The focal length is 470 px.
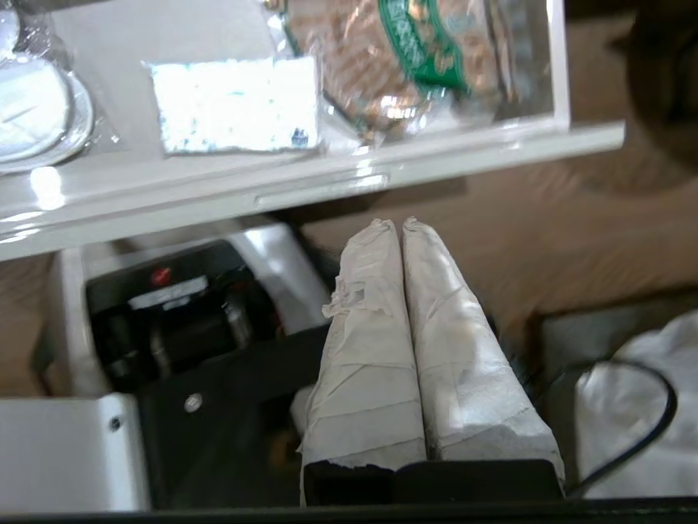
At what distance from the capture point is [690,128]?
1.002 m

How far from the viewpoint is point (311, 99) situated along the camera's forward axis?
1.749 ft

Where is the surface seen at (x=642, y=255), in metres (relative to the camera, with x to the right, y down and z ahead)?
(0.682, -0.014, 1.069)

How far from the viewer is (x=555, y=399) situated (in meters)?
0.942

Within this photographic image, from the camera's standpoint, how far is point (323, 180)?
1.373 feet

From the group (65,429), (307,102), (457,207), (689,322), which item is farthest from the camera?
(457,207)

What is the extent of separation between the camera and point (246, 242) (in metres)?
0.772

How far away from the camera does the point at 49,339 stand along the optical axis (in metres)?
0.816

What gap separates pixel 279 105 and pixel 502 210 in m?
0.649

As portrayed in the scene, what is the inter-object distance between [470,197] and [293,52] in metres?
0.584

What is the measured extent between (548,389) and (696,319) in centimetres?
33.7

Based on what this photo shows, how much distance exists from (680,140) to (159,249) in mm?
1092

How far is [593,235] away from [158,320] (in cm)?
93.4

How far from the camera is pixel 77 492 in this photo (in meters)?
0.345

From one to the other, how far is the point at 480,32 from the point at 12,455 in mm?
589

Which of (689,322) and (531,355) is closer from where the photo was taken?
(689,322)

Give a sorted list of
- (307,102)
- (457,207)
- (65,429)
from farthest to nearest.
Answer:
(457,207) > (307,102) > (65,429)

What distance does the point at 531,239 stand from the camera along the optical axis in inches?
41.36

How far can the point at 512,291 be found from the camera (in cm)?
108.1

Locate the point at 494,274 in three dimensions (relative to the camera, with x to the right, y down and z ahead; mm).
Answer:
(333, 28, 1068)

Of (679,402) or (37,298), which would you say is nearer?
(679,402)

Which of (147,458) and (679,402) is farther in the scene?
(679,402)

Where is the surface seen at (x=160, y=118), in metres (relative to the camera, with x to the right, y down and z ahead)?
(-0.231, -0.176, 0.580)
